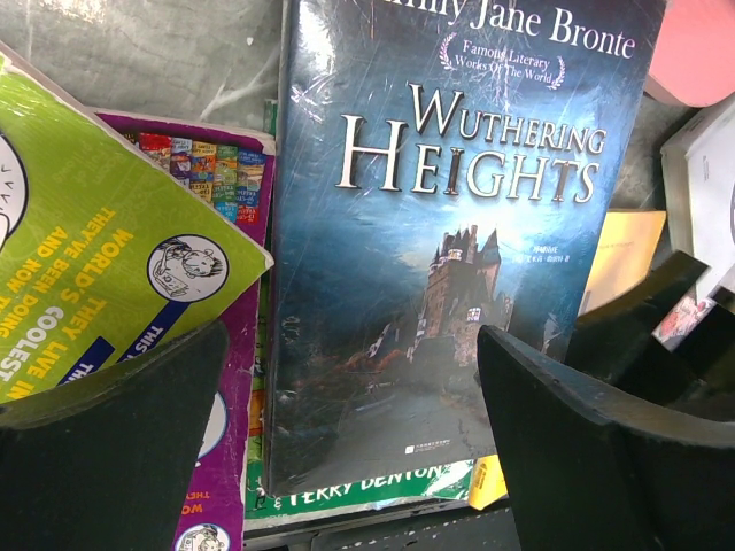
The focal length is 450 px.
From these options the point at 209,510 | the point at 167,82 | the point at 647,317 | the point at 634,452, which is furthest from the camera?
the point at 647,317

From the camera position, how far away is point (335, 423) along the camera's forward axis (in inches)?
7.45

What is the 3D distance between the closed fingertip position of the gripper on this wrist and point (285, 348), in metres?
0.033

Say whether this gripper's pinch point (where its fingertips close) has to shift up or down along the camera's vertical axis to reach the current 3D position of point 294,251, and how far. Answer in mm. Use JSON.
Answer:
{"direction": "up", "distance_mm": 27}

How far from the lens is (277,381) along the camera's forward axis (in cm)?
17.4

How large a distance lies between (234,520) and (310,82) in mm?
183

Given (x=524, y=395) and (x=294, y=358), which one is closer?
(x=524, y=395)

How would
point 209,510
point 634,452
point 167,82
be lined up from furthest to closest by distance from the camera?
point 209,510
point 167,82
point 634,452

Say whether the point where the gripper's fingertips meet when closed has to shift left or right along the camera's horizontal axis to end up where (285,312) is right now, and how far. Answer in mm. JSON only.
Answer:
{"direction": "left", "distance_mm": 23}

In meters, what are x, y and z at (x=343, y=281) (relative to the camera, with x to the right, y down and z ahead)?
(-0.008, 0.001, 0.167)

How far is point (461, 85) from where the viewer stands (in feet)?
0.510

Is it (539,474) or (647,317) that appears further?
(647,317)

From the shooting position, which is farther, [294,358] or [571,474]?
[294,358]

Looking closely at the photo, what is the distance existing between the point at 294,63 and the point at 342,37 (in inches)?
0.67

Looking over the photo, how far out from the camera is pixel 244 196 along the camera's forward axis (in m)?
0.155

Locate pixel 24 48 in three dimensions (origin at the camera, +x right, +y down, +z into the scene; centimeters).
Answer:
(-10.4, -7.0, 13.6)

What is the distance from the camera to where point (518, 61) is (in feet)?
0.526

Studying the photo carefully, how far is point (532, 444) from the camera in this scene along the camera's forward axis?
9.9cm

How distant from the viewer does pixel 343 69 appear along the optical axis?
140 mm

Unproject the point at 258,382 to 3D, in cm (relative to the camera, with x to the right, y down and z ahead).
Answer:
(-4.4, 4.3, 18.6)

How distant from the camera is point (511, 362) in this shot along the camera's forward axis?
4.46 inches

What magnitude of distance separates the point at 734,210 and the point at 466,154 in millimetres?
333

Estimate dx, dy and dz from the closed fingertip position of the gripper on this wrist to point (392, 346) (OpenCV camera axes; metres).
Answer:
(0.017, 0.010, 0.035)

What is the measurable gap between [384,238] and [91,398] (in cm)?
10.8

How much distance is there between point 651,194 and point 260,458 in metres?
0.345

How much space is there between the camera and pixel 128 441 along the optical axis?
9.0 cm

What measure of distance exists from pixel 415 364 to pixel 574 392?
0.108m
